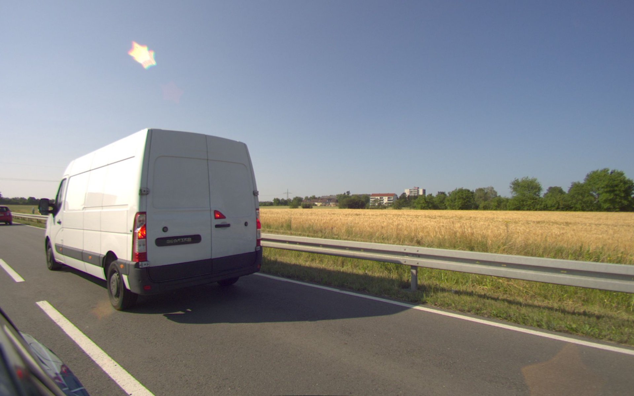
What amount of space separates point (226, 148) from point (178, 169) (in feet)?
1.76

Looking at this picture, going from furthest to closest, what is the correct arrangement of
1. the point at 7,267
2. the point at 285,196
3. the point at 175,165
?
the point at 7,267, the point at 285,196, the point at 175,165

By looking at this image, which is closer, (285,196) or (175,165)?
(175,165)

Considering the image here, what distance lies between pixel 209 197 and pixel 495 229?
14.5 m

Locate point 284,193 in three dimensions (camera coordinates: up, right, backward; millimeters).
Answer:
(43, -335, -3936)

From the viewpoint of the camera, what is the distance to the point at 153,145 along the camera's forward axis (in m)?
3.92

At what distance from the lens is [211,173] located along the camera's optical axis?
129 inches

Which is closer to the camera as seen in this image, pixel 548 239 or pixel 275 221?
pixel 275 221

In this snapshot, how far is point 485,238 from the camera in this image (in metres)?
12.0

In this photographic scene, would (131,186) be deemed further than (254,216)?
Yes

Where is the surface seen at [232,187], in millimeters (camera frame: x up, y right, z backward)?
(92, -826, -3413)

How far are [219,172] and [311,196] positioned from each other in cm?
142

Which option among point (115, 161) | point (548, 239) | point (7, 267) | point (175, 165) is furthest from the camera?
point (548, 239)

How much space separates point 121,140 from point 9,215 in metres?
27.4

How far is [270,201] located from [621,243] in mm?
10935

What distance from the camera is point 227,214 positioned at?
11.0 feet

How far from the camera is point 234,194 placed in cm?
344

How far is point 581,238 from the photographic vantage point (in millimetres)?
11492

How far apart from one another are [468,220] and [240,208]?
18.4 metres

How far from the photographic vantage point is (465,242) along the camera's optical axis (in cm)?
1221

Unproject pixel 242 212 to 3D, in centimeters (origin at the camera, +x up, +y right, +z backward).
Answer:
(-16, -73, -346)

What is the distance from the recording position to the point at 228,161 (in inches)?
135

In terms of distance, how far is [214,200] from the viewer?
3.25m
